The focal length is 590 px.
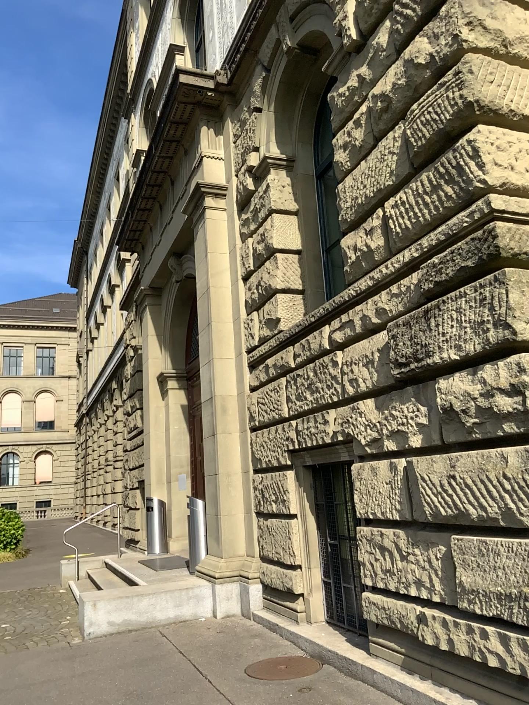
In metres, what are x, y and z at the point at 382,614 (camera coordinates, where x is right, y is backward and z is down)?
(0.90, -4.44, 2.03)

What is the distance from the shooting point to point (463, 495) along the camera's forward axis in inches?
143

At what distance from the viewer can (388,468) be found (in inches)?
176

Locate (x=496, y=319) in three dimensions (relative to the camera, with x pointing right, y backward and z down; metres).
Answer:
(1.38, -3.48, -0.15)

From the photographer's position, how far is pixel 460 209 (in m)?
3.94

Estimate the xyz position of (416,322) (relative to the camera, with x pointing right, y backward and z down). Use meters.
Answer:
(1.08, -4.16, -0.16)

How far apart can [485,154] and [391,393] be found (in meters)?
1.81

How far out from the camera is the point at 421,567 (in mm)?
4008

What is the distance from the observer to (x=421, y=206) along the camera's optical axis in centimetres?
428

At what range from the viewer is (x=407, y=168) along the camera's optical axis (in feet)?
14.7

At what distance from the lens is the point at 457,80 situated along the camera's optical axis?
13.0 feet

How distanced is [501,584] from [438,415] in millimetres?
1100

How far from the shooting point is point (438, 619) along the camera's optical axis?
3.85 m

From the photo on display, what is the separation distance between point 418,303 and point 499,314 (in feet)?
2.57

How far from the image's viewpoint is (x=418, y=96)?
4.28 meters
